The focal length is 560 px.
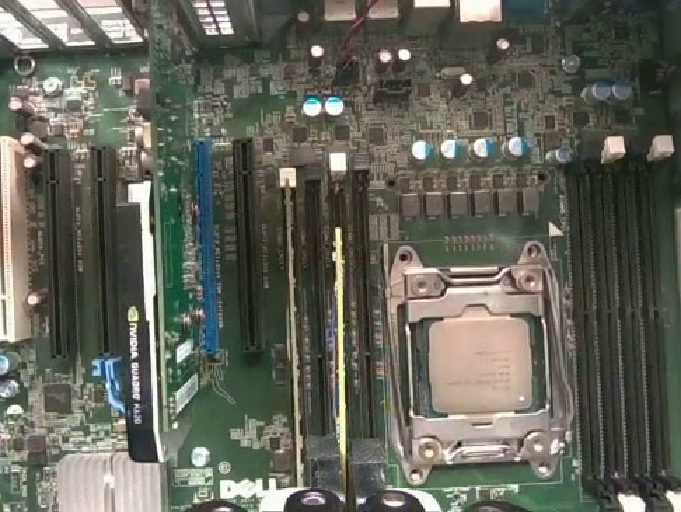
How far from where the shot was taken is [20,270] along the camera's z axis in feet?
0.740

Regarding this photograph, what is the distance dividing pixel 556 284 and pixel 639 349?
0.150ft

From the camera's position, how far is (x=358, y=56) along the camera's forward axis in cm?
24.2

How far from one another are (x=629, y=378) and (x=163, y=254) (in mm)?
203

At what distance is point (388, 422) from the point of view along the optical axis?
0.243 m

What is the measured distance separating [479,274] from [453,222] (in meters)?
0.025

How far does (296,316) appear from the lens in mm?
239

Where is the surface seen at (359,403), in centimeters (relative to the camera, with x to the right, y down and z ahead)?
(0.8, 6.3, 23.9)

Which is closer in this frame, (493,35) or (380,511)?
(380,511)

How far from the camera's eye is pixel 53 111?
236 mm

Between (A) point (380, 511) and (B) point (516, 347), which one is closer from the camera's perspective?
(A) point (380, 511)

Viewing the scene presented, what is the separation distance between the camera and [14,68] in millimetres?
235

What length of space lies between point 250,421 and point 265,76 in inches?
5.95

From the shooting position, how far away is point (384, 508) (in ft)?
0.363

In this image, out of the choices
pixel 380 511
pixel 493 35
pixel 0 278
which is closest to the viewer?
pixel 380 511

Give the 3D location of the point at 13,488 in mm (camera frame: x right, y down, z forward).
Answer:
(-143, 102, 234)

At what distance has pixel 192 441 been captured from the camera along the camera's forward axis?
23.9 cm

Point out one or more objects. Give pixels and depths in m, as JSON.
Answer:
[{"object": "motherboard", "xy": [449, 115], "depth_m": 0.246}, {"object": "CPU socket", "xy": [479, 365], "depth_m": 0.239}]
